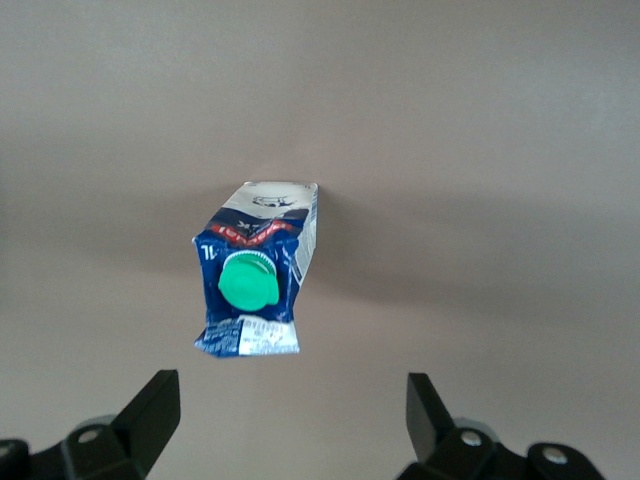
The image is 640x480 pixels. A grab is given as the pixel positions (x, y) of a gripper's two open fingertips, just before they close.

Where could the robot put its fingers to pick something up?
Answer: [[200, 279], [314, 282]]

